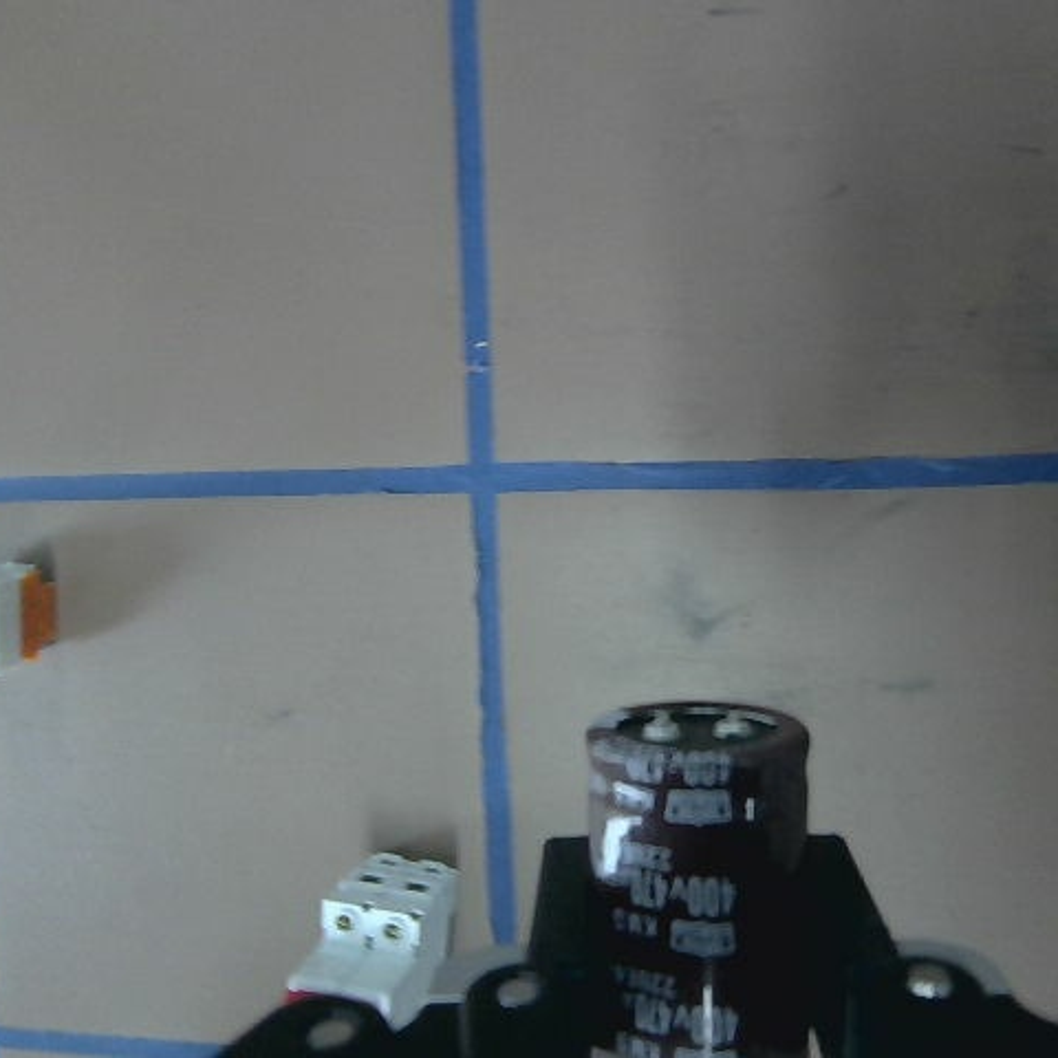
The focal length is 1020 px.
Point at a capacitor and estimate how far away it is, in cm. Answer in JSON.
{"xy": [697, 836], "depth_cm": 12.9}
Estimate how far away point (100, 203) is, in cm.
38.6
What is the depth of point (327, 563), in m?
0.389
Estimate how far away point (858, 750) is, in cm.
36.5
